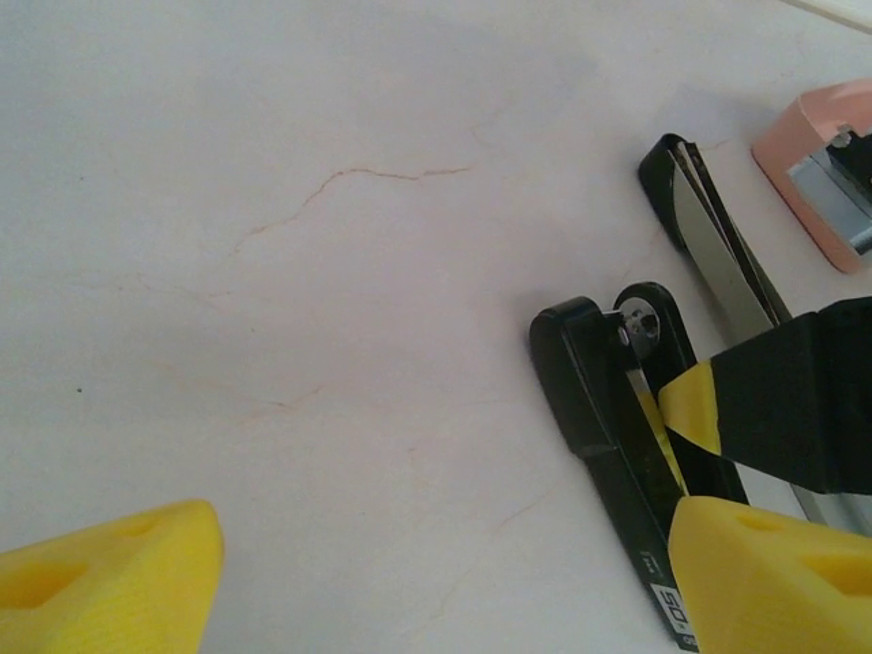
In this wrist-cam shot, should you move up or down to point straight at the stapler near 812,156? up
fingertips to the stapler near 812,156, forward component along the gripper's pointing direction only? 13.0cm
gripper has to go right for the stapler near 812,156? yes
